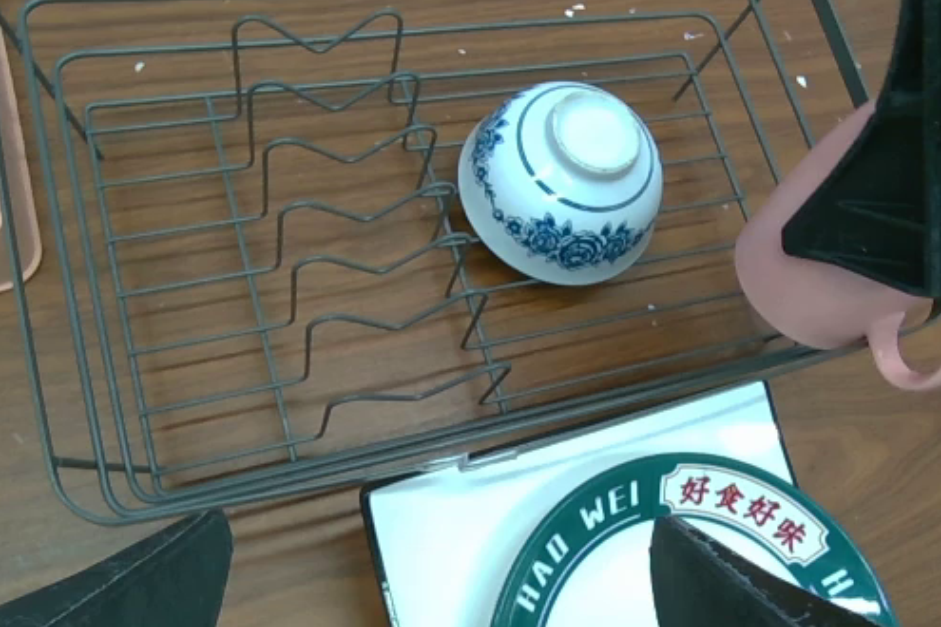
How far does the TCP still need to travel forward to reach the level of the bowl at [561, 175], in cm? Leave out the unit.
25.4
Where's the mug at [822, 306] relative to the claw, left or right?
right
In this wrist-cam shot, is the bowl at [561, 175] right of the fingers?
yes
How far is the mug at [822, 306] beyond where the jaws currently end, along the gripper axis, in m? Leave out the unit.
0.165
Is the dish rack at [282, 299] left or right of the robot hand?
left
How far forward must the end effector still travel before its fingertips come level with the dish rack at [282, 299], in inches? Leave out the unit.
9.0
